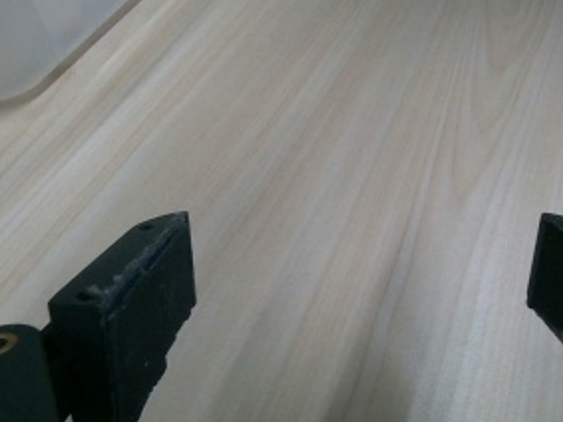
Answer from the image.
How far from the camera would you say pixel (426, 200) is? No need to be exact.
About 6 inches
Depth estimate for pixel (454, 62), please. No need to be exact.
About 8 inches
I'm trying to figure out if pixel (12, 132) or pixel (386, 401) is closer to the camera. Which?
Pixel (386, 401)
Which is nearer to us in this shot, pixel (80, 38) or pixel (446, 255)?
Pixel (446, 255)
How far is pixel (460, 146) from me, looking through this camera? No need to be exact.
About 7 inches
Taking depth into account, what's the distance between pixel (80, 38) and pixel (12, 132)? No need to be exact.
About 2 inches
